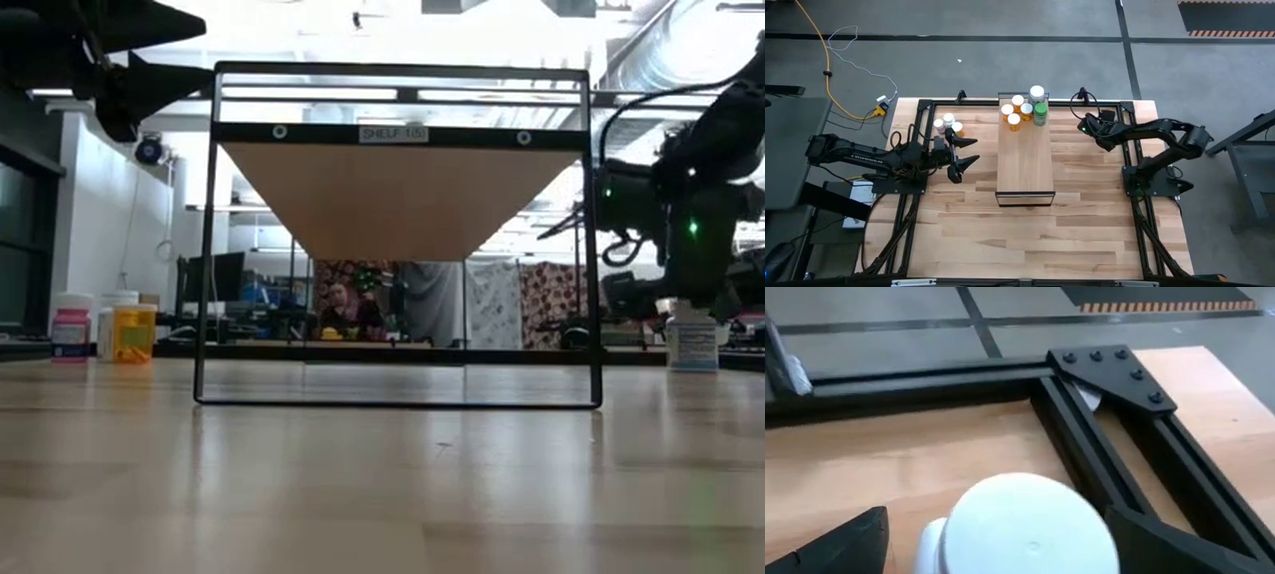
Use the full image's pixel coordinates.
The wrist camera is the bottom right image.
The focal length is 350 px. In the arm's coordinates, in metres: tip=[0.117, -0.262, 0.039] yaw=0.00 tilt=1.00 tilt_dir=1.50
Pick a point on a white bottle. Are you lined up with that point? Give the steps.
White bottle: pixel (1016, 562)
Where the gripper would land if it went straight down: (1003, 519)
Error right in the image ≈ -0.004 m
Error up in the image ≈ -0.024 m
Image right, in the arm's axes = (cos(yaw), sin(yaw)) = (cos(0.00), sin(0.00)) = (1.000, 0.000)
Image up, in the arm's axes = (-sin(yaw), cos(yaw)) = (0.000, 1.000)
Move = error right × image right + error up × image up = -0.004 × (1.000, 0.000) + (-0.024) × (0.000, 1.000) = (-0.004, -0.024) m
Goal = tip + move = (0.117, -0.262) + (-0.004, -0.024) = (0.113, -0.286) m
Length of the move = √((-0.004)² + (-0.024)²) = 0.024 m
Lined up (within 0.02 m)? 0.024 ≥ 0.02, so no
